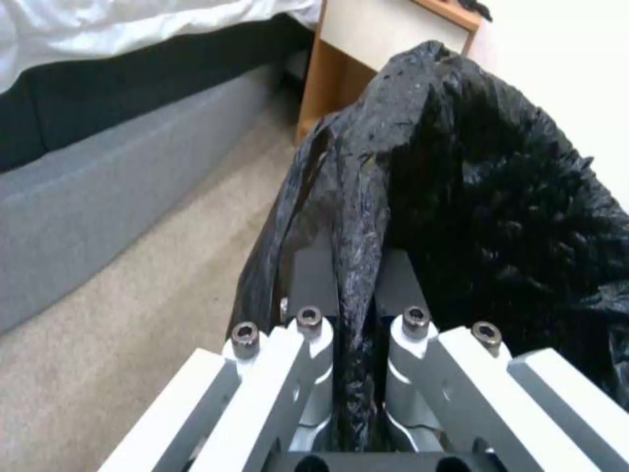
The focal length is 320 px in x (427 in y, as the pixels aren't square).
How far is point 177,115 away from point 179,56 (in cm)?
8.9

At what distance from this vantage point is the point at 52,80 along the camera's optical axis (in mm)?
422

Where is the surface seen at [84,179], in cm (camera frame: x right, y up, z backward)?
(-36.8, 7.1, -50.5)

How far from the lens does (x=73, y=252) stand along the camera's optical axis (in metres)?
0.535

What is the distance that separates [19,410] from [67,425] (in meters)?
0.065

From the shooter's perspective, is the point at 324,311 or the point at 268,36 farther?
the point at 268,36

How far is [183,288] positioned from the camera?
0.630 metres

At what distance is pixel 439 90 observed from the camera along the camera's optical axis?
0.155 m

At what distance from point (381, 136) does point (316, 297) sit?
0.063 m

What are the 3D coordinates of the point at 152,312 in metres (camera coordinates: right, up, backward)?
(-0.298, -0.100, -0.581)

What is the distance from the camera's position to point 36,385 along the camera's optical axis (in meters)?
0.462

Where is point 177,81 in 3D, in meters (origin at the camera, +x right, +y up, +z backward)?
(-0.268, 0.228, -0.619)

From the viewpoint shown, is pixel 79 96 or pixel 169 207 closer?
pixel 79 96

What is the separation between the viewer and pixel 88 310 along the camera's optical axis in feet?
1.803

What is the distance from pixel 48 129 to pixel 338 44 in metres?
0.685

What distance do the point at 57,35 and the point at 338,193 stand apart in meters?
0.438

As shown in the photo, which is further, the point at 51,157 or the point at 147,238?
the point at 147,238

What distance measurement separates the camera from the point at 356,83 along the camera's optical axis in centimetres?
119.4

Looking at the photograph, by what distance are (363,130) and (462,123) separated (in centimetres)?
6.3

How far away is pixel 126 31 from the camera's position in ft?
1.487

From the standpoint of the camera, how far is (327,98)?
3.634 feet

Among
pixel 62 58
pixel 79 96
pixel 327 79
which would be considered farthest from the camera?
pixel 327 79

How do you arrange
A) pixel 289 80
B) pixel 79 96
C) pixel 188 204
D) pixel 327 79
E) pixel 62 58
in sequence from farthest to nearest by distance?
pixel 289 80 → pixel 327 79 → pixel 188 204 → pixel 79 96 → pixel 62 58
